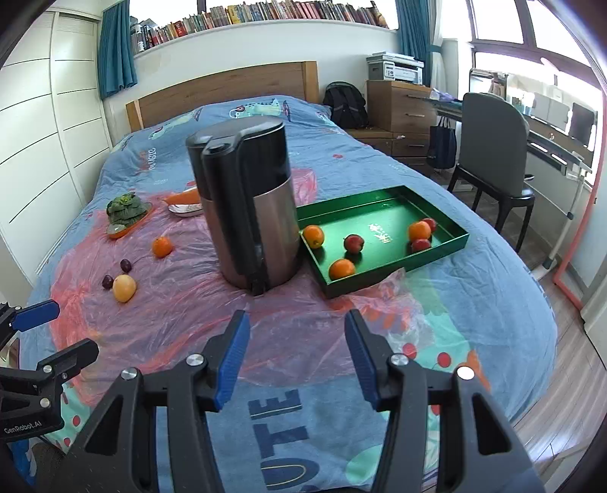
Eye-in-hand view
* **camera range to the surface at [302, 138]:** 108 centimetres
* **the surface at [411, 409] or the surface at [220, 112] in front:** The surface at [411, 409]
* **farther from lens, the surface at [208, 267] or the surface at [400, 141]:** The surface at [400, 141]
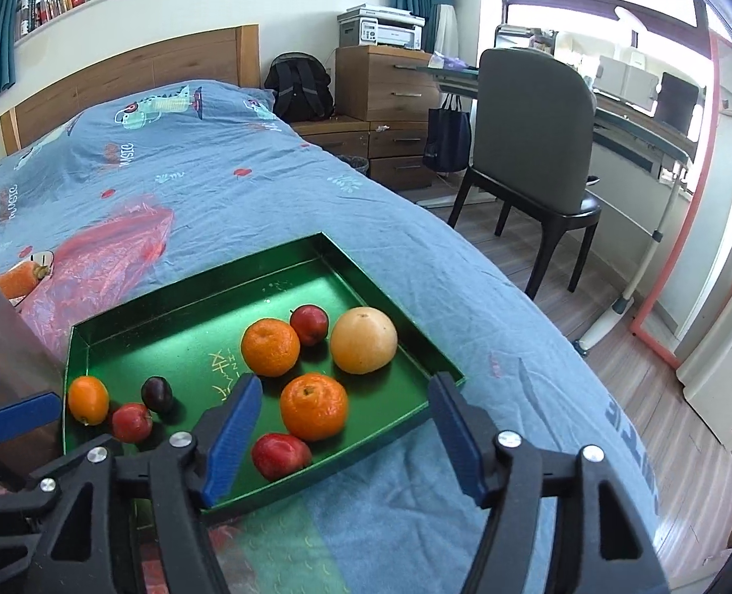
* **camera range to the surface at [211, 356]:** 24 centimetres
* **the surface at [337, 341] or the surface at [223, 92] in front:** The surface at [337, 341]
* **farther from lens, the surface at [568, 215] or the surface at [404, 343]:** The surface at [568, 215]
